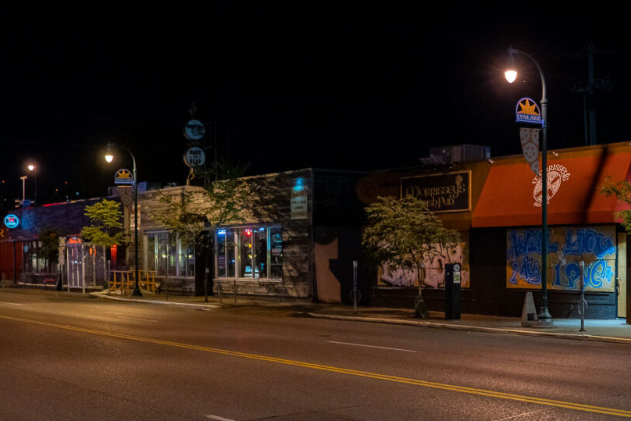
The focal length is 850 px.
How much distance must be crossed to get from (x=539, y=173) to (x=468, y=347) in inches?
356

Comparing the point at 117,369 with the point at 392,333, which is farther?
the point at 392,333

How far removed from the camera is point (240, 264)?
3902cm

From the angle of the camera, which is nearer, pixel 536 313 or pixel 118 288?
pixel 536 313

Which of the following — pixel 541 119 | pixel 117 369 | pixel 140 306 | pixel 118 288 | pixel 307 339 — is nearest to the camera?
pixel 117 369

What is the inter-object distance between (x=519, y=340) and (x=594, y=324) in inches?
182

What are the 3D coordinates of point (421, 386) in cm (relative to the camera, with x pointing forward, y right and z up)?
(1197, 150, -249)

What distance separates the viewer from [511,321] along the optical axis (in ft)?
80.3

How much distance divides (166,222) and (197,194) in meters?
3.19

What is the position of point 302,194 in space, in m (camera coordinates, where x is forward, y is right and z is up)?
(34.51, -0.52, 0.67)

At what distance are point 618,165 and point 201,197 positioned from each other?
22.4 meters

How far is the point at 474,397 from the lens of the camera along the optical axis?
1095cm

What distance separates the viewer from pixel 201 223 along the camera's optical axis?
125ft

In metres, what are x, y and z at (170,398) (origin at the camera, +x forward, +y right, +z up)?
(11.12, -1.88, -2.45)

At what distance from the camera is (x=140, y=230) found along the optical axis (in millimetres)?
46836

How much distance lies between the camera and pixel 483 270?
90.4 feet

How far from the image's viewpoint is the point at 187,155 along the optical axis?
43.7m

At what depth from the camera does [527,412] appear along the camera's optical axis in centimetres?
988

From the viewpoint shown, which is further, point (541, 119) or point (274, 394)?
point (541, 119)

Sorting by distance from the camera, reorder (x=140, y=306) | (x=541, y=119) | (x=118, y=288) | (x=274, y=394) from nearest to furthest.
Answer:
(x=274, y=394)
(x=541, y=119)
(x=140, y=306)
(x=118, y=288)

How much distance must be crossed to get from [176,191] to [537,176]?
22.4m

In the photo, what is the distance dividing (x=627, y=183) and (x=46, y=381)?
15.4 meters

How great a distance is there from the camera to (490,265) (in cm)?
2731
